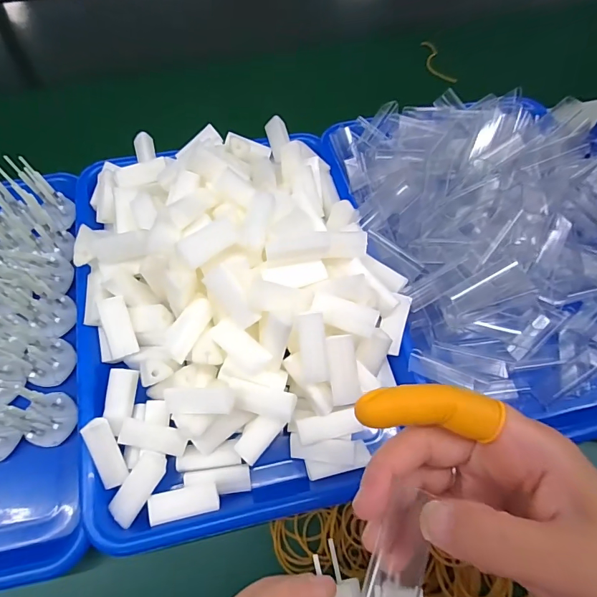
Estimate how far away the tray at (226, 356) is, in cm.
30.8
